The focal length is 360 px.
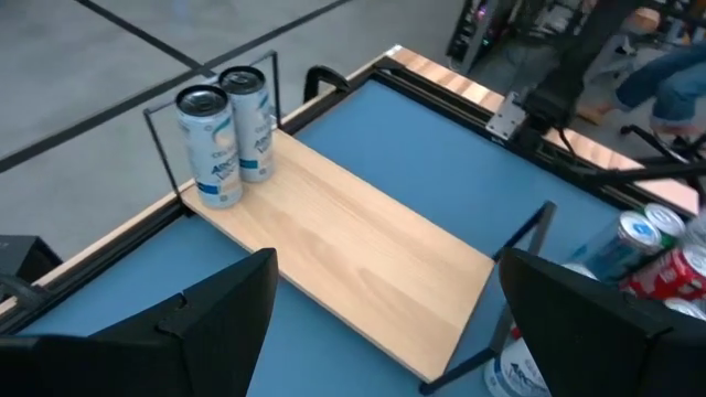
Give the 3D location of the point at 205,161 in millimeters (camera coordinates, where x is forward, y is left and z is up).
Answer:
(408, 172, 47)

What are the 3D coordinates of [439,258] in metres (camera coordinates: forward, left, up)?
(0.497, -0.116, -0.078)

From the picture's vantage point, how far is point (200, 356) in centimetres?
6.4

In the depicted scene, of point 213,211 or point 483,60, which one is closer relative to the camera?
point 213,211

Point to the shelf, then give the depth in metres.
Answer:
(386, 332), 0.417 metres

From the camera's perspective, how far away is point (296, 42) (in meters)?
2.326

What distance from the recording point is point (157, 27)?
2.142m

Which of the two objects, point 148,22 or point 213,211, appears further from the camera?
point 148,22

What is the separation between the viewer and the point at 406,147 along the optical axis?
0.715 meters

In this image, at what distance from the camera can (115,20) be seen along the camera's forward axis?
2092mm

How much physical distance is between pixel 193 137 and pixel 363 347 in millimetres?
320

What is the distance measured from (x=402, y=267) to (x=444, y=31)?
2.886m

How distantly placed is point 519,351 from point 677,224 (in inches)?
13.63

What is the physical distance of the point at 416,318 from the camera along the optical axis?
43.5 centimetres

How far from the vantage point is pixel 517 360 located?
15.07 inches

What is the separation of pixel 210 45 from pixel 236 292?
2408mm

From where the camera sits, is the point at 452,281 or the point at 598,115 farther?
the point at 598,115

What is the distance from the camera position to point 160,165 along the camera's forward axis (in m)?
1.487
